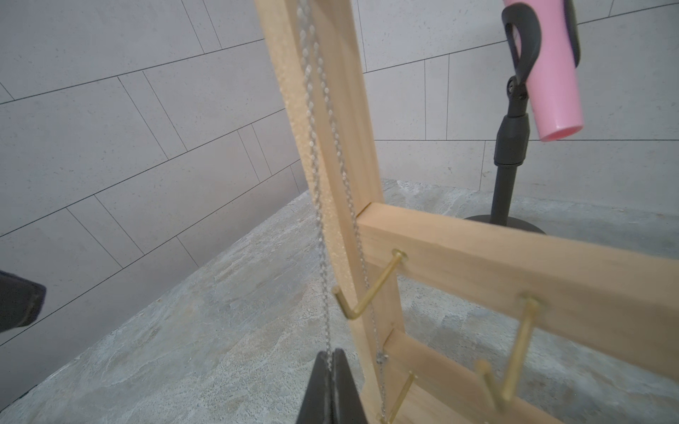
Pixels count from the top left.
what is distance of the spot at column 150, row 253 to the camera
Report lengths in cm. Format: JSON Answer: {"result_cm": 46.0}
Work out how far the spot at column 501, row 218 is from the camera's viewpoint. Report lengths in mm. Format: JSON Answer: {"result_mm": 272}
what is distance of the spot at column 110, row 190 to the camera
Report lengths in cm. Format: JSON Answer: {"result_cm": 40.3}
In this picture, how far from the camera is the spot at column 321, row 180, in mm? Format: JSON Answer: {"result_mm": 87}
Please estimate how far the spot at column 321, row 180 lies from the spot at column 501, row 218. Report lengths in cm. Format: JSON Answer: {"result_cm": 27.3}
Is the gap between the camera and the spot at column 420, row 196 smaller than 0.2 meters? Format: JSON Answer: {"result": false}
